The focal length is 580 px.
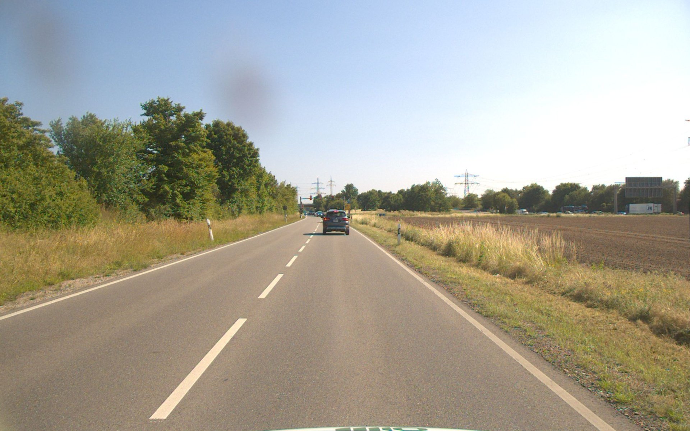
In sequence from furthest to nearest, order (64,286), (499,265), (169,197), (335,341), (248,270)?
(169,197)
(499,265)
(248,270)
(64,286)
(335,341)

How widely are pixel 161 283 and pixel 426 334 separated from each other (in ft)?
21.9

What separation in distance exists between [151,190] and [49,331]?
86.2 ft

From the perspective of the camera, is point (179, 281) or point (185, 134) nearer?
point (179, 281)

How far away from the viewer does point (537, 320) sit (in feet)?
27.8

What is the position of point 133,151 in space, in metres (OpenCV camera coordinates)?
(-11.12, -2.95, 29.75)

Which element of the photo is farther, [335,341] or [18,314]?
[18,314]

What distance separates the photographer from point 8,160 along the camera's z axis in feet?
56.2

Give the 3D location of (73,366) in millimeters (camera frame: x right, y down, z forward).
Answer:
(-2706, 1434, 5657)

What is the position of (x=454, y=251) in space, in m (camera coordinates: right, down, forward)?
(3.97, 1.43, 22.10)

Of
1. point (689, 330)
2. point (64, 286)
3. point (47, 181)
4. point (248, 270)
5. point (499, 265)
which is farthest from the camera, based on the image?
point (47, 181)

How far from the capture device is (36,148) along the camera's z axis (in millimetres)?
18256

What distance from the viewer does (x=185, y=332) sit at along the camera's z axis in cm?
733

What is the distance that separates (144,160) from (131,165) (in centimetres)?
382

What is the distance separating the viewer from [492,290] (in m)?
11.5

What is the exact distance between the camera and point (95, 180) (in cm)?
2756

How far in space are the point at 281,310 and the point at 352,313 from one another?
1104mm

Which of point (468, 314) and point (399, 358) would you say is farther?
point (468, 314)

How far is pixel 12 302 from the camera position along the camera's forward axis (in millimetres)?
9652

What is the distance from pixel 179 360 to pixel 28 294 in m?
6.12

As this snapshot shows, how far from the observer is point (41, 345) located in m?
6.50

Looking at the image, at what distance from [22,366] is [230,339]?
2166 millimetres

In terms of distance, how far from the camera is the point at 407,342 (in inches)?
269
